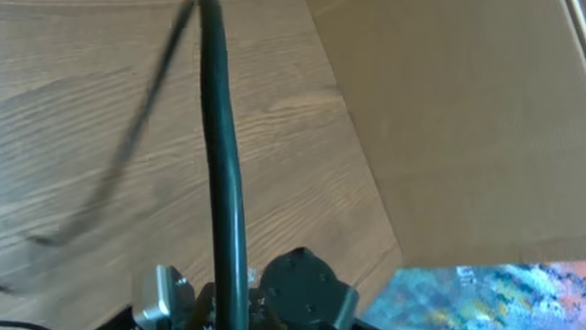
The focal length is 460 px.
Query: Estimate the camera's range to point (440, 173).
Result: 960 millimetres.
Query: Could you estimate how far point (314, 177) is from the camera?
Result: Point (314, 177) sits about 882 millimetres away.
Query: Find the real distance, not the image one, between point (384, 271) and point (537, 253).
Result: I'd say 283 millimetres.
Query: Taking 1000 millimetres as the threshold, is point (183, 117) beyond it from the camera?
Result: No.
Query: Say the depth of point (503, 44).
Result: The depth is 822 millimetres.
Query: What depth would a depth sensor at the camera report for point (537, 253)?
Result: Point (537, 253) sits about 907 millimetres away.
